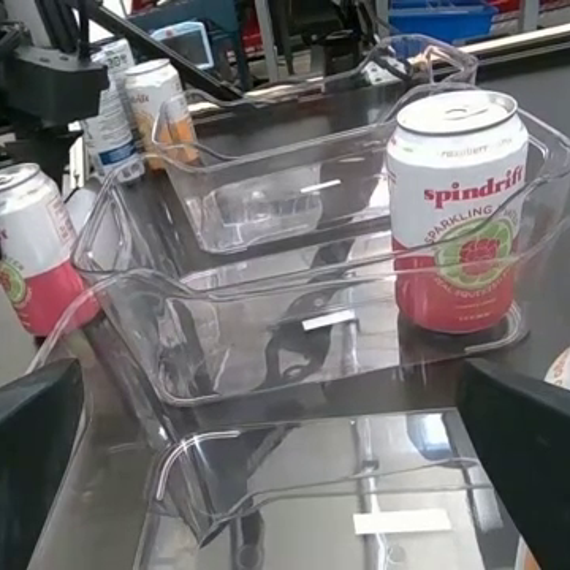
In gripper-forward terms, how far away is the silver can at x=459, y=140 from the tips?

About 5.8 in.

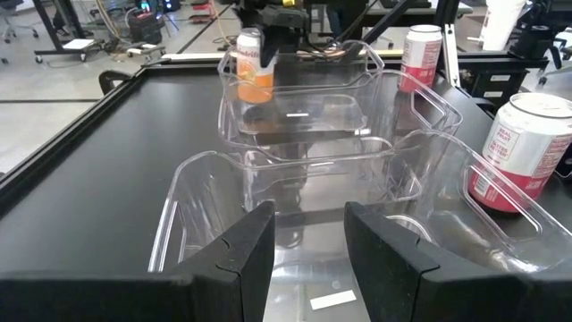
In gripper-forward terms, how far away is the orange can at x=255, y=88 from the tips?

About 17.0 in.

